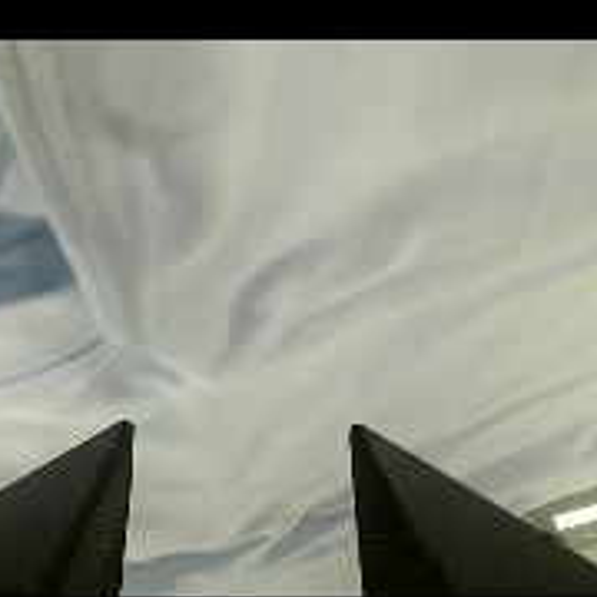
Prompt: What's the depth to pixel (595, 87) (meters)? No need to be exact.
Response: 0.23 m, roughly.

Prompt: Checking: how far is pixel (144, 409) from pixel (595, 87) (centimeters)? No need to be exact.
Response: Somewhere around 16 cm.

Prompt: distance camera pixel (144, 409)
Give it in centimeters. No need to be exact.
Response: 23 cm, roughly.

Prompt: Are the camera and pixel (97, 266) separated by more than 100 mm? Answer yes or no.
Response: Yes

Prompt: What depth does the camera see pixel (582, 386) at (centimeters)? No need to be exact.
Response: That's 35 cm.

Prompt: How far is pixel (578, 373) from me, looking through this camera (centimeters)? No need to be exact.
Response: Roughly 34 cm from the viewpoint.

